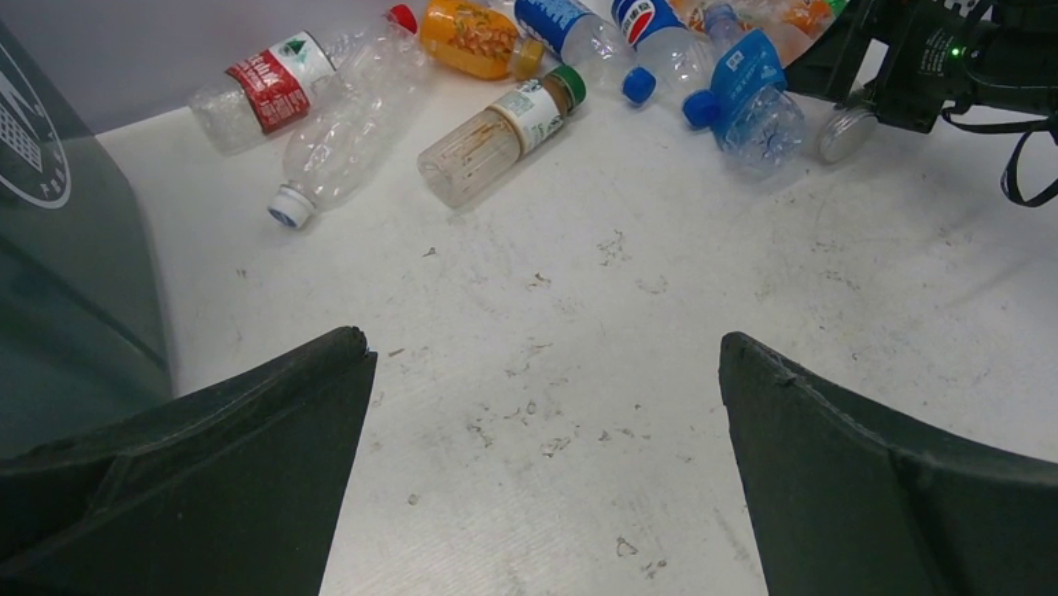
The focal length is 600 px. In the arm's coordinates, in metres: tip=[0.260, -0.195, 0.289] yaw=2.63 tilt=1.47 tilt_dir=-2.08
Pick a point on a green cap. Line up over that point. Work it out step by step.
Green cap: at (567, 74)
Where the gripper would land: (549, 538)
Error right in the picture: about 0.006 m
Error up in the picture: about 0.384 m
Picture right, in the arm's axes = (cos(yaw), sin(yaw)) = (cos(2.63), sin(2.63)) = (-0.872, 0.490)
Picture up, in the arm's axes = (-sin(yaw), cos(yaw)) = (-0.490, -0.872)
Move = error right * picture right + error up * picture up = 0.006 * (-0.872, 0.490) + 0.384 * (-0.490, -0.872) = (-0.193, -0.332) m
New position = tip + move = (0.260, -0.195) + (-0.193, -0.332) = (0.067, -0.527) m
Distance to move = sqrt((-0.193)^2 + (-0.332)^2) = 0.384 m
Lined up before the move (within 0.02 m)? 0.384 >= 0.02, so no
